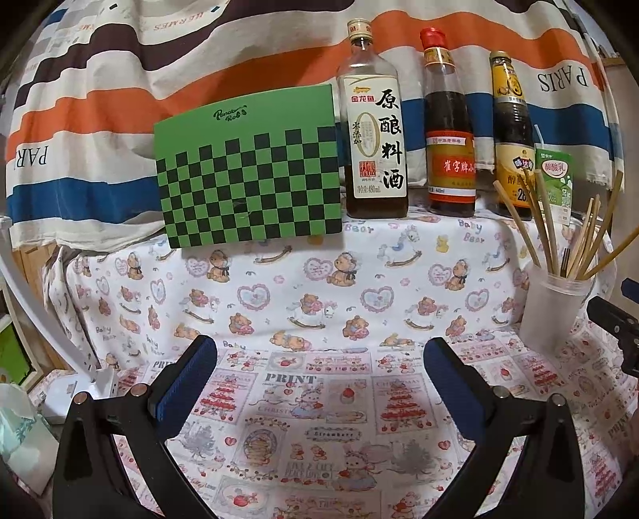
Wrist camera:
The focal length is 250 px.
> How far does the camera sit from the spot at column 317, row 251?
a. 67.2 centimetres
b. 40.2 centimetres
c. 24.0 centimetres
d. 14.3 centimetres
c
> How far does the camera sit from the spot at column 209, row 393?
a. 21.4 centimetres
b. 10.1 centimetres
a
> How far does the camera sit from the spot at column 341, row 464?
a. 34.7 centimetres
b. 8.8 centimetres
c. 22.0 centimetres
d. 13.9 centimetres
d
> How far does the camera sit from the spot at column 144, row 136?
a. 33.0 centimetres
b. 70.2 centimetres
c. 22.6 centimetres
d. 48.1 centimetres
c
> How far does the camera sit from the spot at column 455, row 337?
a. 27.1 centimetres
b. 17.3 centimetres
a
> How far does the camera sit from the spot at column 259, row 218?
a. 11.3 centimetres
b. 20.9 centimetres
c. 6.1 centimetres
b
